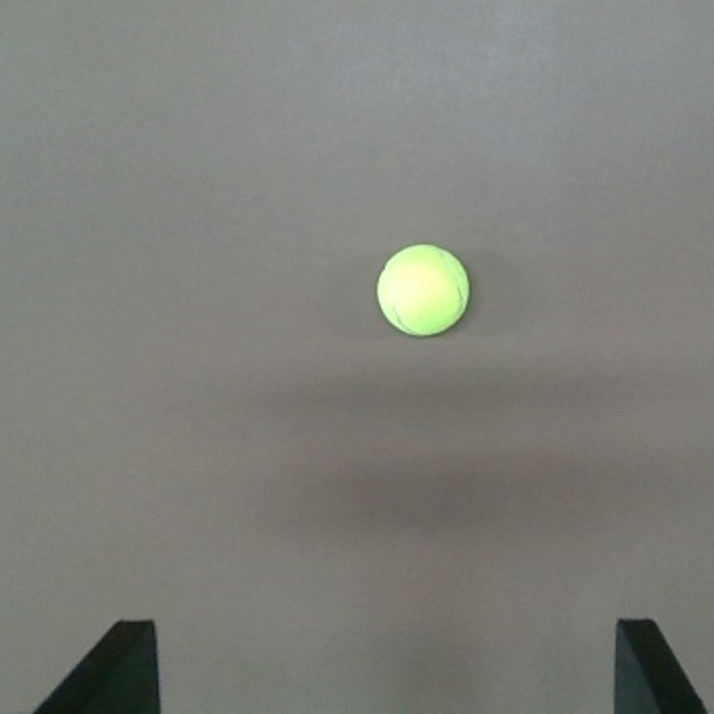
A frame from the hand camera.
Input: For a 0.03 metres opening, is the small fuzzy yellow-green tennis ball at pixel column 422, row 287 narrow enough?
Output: no
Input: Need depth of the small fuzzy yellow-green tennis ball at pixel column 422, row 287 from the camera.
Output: 0.553 metres
